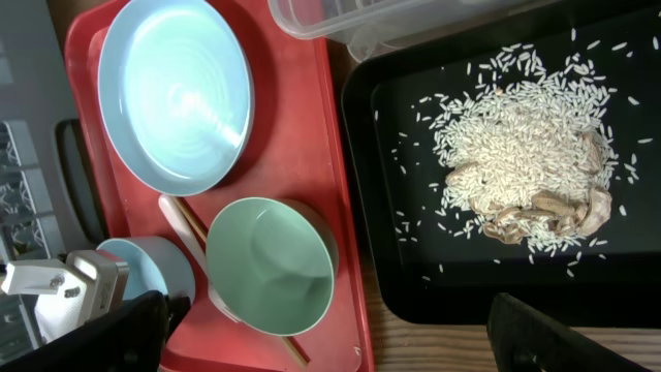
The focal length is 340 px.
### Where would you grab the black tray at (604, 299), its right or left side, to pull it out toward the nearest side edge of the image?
Right.

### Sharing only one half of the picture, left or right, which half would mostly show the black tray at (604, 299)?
Right.

